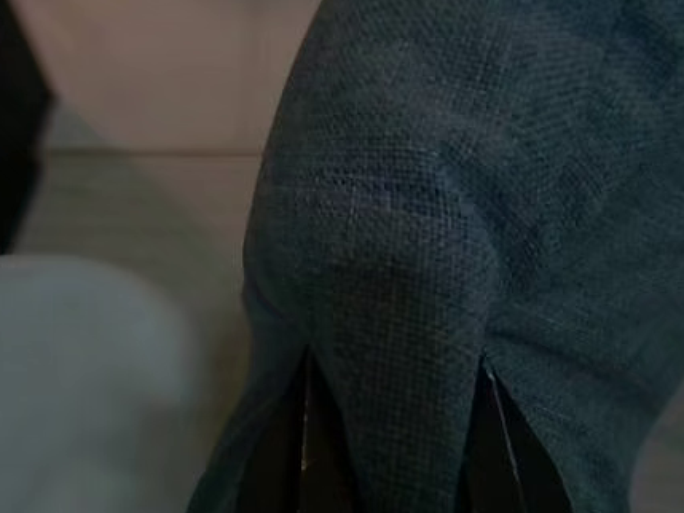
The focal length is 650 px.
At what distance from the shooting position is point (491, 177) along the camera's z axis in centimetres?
8.9

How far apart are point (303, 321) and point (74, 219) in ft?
2.841

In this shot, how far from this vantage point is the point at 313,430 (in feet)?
0.246

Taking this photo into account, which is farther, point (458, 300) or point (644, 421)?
point (644, 421)

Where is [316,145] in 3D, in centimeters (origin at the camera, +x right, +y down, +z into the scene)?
(-0.4, -1.6, 9.2)

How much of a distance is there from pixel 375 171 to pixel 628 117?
50mm

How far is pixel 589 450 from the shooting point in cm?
11.9

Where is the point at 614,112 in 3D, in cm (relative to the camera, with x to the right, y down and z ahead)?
(4.4, -2.3, 10.5)

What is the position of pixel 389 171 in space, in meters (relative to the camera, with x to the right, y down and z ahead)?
(0.006, -0.011, 0.082)

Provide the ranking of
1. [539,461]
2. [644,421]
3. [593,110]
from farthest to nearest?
[644,421] → [593,110] → [539,461]

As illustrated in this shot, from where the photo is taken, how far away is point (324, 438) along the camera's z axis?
0.244 feet

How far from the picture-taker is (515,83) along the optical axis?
0.095 m

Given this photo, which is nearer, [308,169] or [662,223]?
[308,169]

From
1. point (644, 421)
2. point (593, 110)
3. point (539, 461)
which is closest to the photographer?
point (539, 461)

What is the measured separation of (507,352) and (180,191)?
2.716ft

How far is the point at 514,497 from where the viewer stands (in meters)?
0.070

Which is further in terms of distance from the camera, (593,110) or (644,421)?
(644,421)

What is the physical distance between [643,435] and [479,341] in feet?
0.286

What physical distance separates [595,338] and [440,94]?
0.061 metres

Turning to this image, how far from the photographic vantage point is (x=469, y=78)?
0.094m

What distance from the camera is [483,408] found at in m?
0.079

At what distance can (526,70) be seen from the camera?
9.7 centimetres
